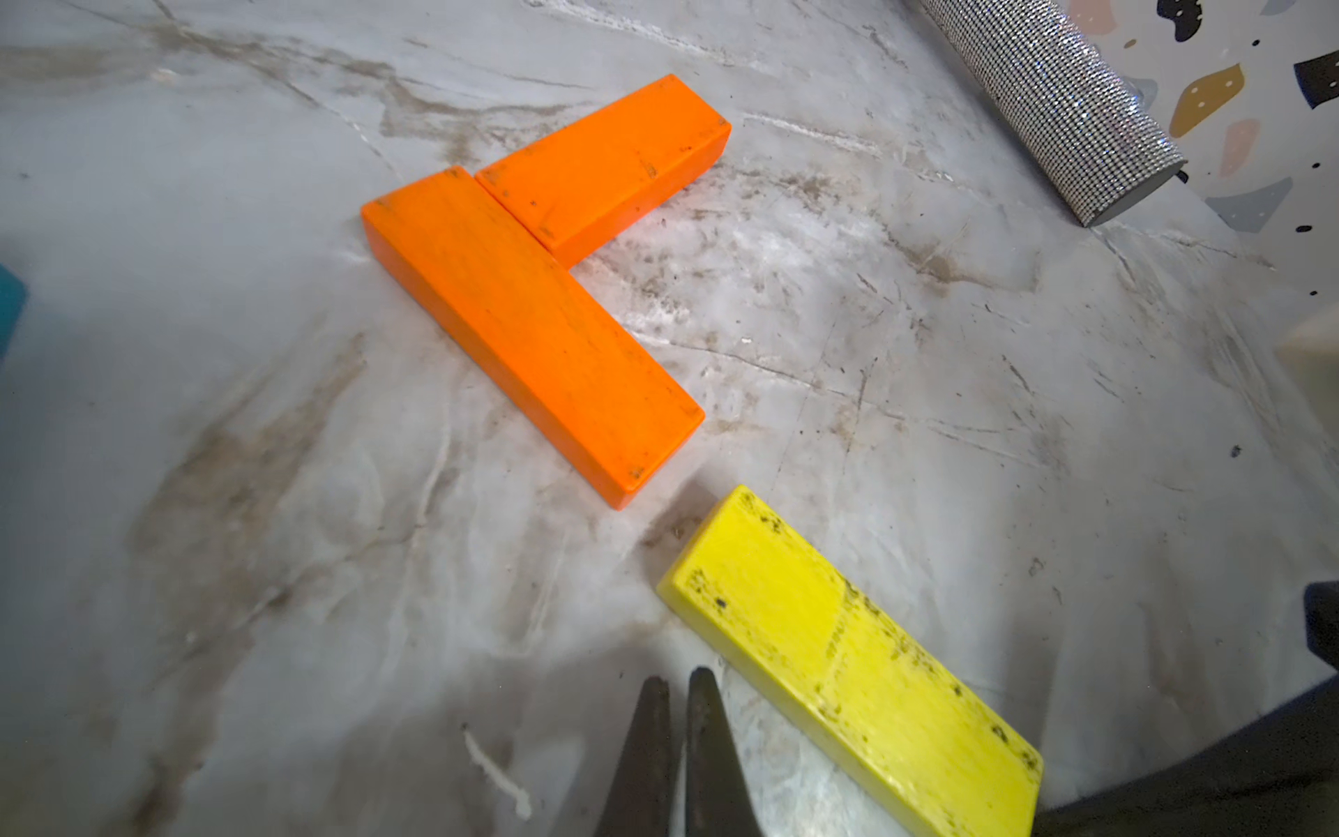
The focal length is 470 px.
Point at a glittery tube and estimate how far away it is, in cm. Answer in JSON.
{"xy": [1104, 152], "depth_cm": 22.3}
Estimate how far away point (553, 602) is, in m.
0.10
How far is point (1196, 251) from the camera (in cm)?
27.7
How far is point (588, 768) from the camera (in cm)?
9.1
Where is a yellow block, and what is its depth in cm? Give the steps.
Position in the image: (750, 585)
Endpoints: (810, 738), (906, 633)
Size in the image = sqrt((906 - 810)^2 + (738 - 633)^2) = 142 px
Actual size ≈ 3.1 cm
Distance from the camera = focal length * actual size / size in the image = 470 * 3.1 / 142 = 10.3 cm
